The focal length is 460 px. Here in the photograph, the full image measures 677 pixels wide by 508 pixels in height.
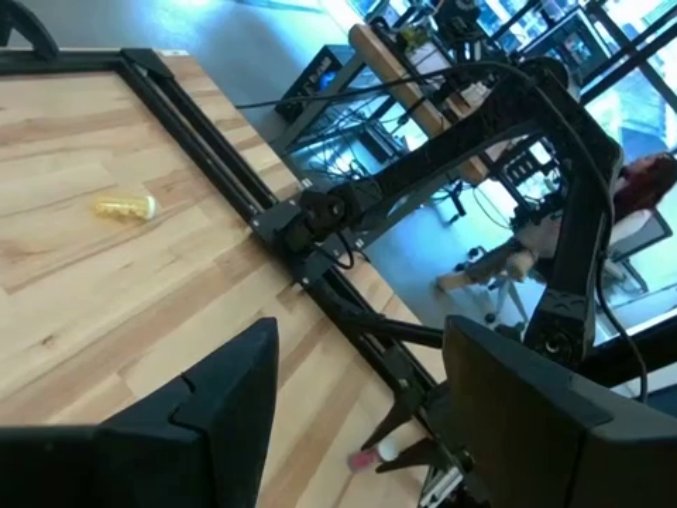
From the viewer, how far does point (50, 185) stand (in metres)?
0.476

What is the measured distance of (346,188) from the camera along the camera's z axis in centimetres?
59.3

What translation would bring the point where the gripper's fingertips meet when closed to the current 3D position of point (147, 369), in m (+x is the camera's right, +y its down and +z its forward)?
(-0.193, 0.092, 0.327)

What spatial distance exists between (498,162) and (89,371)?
183.1 cm

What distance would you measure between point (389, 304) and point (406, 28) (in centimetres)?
157.7

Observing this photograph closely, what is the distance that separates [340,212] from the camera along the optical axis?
0.603 metres

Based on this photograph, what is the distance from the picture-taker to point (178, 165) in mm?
634

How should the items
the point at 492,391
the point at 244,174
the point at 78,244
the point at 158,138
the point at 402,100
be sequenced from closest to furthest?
the point at 492,391, the point at 78,244, the point at 158,138, the point at 244,174, the point at 402,100

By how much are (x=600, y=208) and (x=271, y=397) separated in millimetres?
441

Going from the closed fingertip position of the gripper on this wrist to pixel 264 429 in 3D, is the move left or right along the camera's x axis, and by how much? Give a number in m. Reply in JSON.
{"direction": "left", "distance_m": 0.020}

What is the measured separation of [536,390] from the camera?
0.070 m

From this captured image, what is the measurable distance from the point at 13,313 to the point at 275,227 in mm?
352

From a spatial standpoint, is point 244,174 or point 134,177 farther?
point 244,174

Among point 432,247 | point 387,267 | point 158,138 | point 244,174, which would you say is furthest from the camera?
point 432,247

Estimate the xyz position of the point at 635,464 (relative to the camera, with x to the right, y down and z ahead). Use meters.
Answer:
(0.033, 0.023, 0.051)

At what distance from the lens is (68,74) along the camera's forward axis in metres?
0.586

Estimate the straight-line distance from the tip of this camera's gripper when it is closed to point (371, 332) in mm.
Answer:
551

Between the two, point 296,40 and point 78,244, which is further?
point 296,40

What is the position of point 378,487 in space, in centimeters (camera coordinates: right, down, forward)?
(4.8, 28.3, 55.0)

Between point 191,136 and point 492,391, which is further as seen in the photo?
point 191,136

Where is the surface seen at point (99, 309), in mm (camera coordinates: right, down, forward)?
(-236, 55, 437)

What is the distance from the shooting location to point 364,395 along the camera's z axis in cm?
62.5

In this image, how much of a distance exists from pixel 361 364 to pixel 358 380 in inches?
1.16

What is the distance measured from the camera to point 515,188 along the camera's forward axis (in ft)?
7.599

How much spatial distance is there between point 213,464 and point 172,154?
0.640 metres

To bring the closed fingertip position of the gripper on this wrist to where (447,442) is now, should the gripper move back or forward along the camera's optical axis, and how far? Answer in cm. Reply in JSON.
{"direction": "forward", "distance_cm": 35.8}

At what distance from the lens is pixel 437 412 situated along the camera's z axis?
1.538 ft
